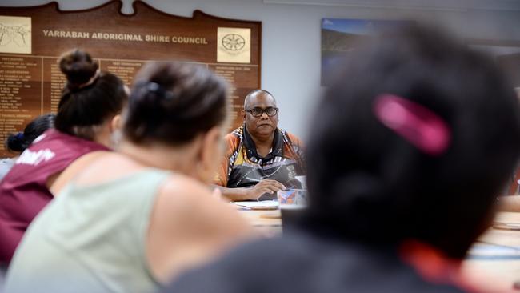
For my lab report, what is the width of the seated man with glasses (metres)? Format: JSON

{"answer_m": 0.49}

how long is the man's eyeglasses actually, not in the image
(in metres) Format: JSON

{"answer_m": 0.15}

The seated man with glasses at (260, 154) and the document on table at (258, 204): distance (metres)? Format: JSON

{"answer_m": 0.55}

Find the depth of the man's eyeglasses. (in metres) Format: JSON

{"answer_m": 3.86}

